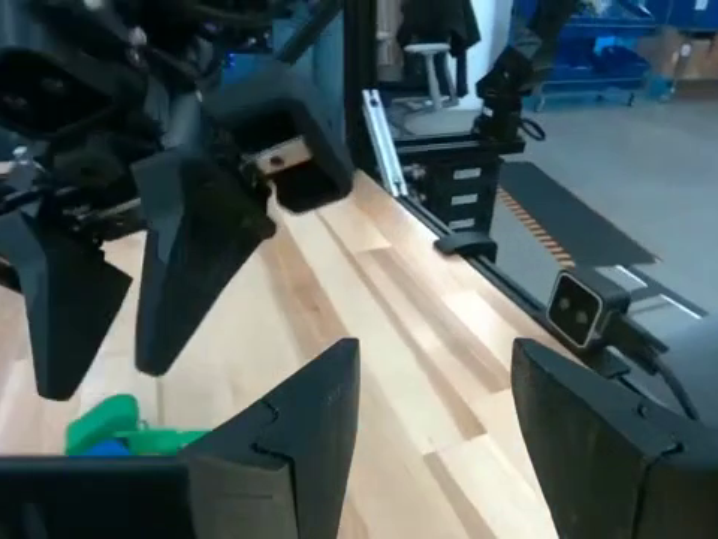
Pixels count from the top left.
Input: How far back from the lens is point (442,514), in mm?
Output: Around 236 mm
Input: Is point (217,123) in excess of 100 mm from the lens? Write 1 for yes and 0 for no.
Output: 1
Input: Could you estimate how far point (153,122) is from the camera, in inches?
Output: Around 8.0 in
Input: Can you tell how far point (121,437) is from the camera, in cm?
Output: Around 26.4 cm
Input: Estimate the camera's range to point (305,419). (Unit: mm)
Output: Around 68 mm
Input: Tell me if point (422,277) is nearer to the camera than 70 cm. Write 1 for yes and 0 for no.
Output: 1
